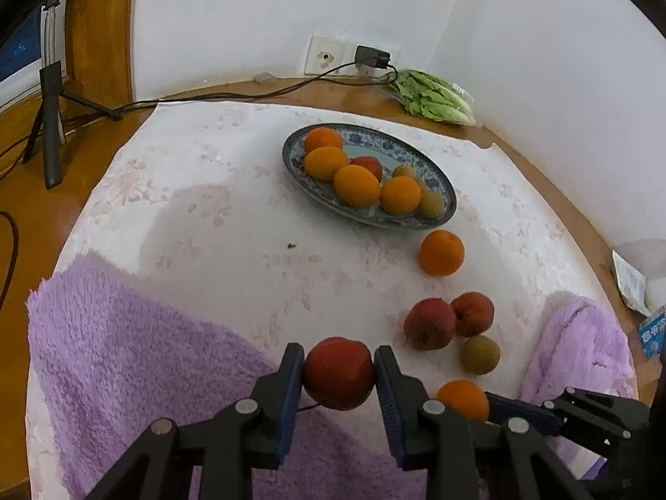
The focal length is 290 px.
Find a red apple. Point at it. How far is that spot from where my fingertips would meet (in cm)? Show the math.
Where the fingertips would meet: at (335, 353), depth ≈ 13.1 cm
Red apple: at (339, 367), depth ≈ 10.4 cm
Forward = object depth − fingertip depth = 10.4 − 13.1 = -2.7 cm
Right of the fingertips ≈ 0.1 cm
Down from the fingertips ≈ -0.2 cm
Straight-line distance = √(forward² + right² + down²) = √((-2.7)² + 0.1² + (-0.2)²) = 2.7 cm
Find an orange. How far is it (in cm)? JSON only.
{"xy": [442, 250], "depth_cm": 19.7}
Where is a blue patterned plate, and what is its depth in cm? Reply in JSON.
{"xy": [359, 140], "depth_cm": 30.5}
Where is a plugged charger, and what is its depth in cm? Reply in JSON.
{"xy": [370, 56], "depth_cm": 45.1}
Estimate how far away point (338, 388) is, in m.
0.102
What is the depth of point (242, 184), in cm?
22.4
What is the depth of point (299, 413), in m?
0.124
